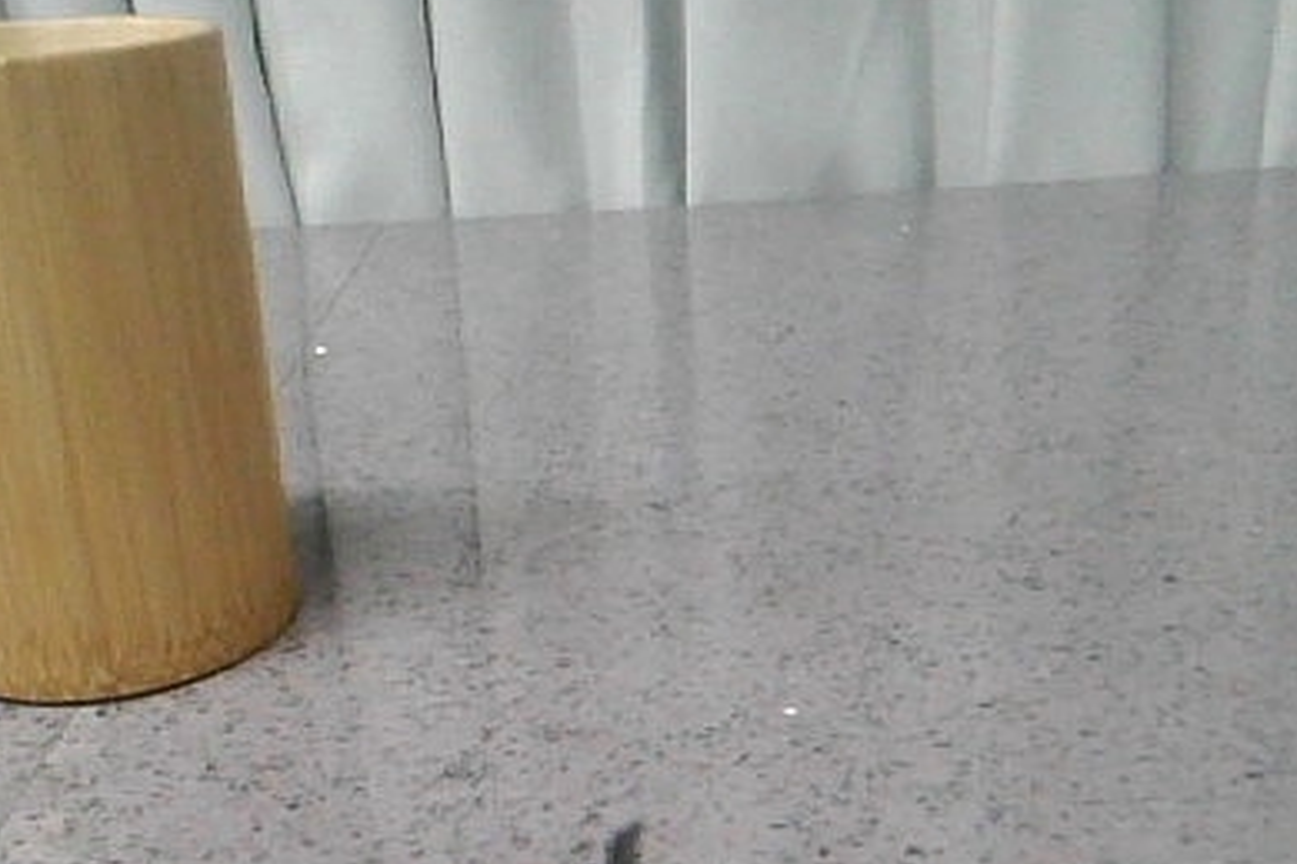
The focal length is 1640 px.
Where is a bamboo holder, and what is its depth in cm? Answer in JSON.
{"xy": [41, 195], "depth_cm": 30.3}
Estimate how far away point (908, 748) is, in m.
0.31
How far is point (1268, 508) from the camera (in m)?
0.40
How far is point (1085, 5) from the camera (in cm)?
69.5
